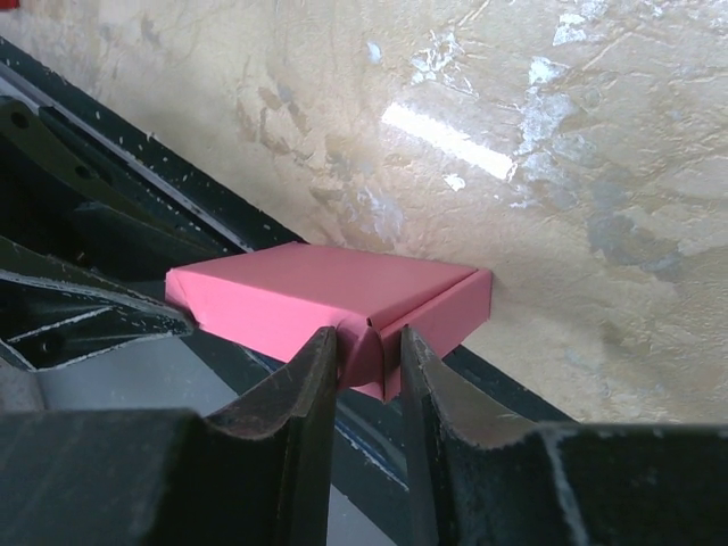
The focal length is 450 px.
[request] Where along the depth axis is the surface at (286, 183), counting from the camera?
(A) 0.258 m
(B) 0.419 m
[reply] A
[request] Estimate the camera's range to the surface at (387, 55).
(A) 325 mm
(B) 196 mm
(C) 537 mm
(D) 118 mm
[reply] B
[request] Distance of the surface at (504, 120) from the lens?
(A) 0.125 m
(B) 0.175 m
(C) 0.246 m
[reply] B
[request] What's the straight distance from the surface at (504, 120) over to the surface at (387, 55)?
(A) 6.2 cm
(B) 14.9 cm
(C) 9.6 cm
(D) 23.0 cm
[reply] A
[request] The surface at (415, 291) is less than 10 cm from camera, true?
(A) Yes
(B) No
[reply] B
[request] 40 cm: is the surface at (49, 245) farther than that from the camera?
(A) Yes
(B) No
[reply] B
